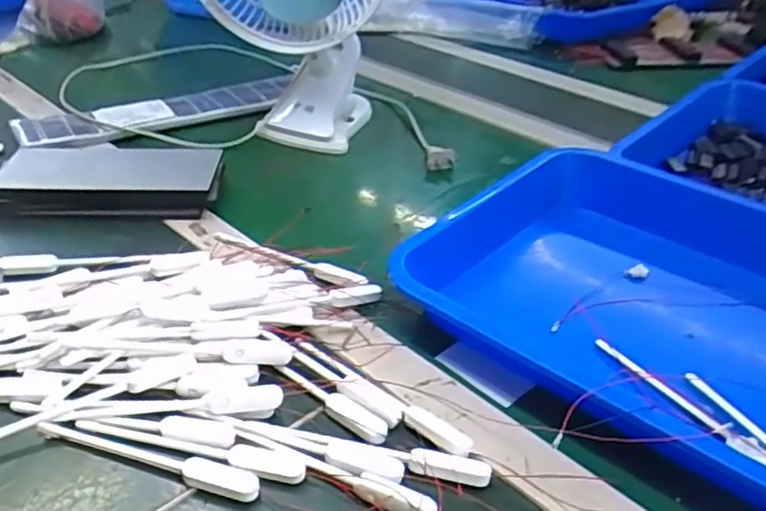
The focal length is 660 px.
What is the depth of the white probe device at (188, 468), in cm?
38.1
